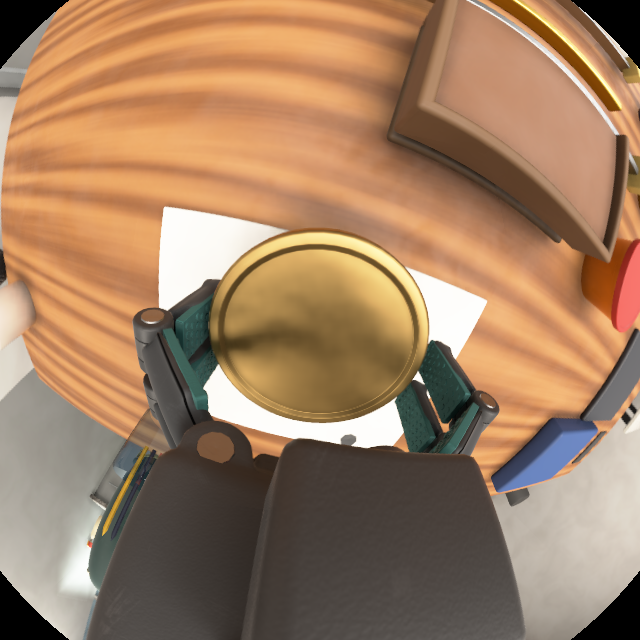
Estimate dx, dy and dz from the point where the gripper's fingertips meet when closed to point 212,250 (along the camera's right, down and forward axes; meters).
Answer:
(-0.083, -0.070, 0.034)

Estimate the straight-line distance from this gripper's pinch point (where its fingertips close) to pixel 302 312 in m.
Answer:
0.05

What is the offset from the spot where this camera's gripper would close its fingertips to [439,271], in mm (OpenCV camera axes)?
(91, -55, 37)

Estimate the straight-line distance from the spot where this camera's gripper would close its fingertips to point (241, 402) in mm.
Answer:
151

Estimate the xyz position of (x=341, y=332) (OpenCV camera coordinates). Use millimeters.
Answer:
(8, 5, 96)

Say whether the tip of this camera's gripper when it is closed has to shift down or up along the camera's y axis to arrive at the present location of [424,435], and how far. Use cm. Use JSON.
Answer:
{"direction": "down", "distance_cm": 4.1}

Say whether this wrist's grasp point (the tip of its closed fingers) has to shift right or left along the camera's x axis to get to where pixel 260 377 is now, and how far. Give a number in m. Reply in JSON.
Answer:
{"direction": "left", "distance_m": 0.029}

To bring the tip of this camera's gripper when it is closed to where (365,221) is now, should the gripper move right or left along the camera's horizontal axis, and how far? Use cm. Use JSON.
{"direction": "right", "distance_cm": 3.0}

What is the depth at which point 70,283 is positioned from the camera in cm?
18.6

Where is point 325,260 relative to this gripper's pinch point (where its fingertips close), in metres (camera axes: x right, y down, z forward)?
(0.000, -0.038, -0.051)

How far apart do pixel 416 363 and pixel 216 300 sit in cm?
8.7

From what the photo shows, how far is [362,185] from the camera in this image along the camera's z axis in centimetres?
14.7

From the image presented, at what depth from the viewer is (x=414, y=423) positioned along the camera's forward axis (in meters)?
0.12

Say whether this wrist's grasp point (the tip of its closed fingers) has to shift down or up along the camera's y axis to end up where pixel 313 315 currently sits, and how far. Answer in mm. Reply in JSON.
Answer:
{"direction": "up", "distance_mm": 19}

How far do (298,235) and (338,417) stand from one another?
0.09 m

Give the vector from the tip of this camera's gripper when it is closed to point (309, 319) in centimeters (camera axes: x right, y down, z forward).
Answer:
(-0.6, -1.7, -4.1)

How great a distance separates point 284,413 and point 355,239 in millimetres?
89

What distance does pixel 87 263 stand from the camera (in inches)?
6.90

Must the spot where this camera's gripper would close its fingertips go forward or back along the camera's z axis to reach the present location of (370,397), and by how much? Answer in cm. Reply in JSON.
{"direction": "back", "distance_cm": 2.3}

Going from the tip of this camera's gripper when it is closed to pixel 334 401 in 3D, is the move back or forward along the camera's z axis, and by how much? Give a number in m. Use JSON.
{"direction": "back", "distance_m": 0.021}
